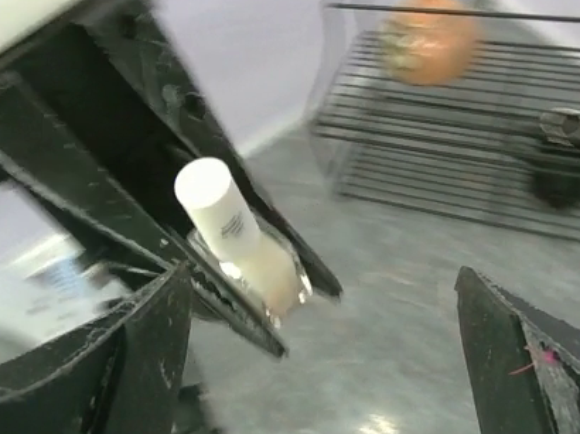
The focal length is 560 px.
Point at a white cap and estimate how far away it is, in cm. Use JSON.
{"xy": [208, 194], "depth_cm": 14.4}
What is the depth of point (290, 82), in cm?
91.6
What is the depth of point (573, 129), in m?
0.626
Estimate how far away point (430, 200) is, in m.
0.761
